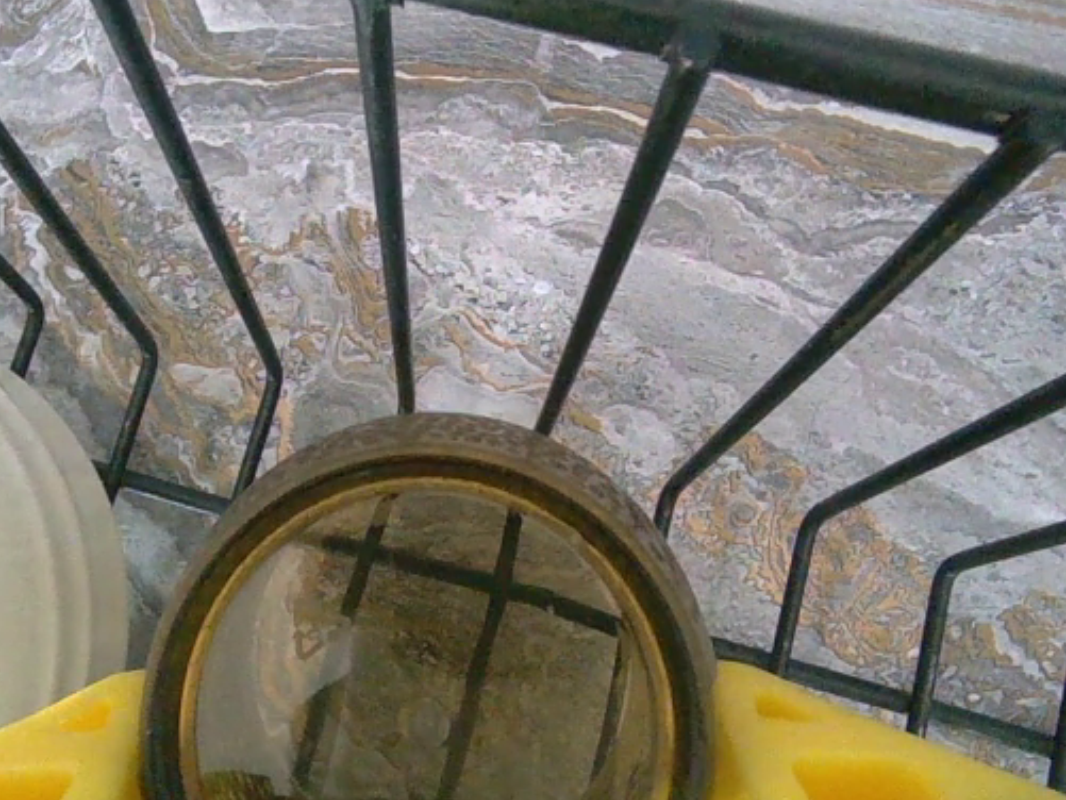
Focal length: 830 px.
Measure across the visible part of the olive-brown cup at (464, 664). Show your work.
Physical span ≈ 5.3 cm
Edges: (147, 664), (715, 664)
Apparent span = 715 - 147 = 568 px
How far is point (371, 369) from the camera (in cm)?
18.1
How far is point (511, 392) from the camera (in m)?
0.178
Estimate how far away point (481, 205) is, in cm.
18.4
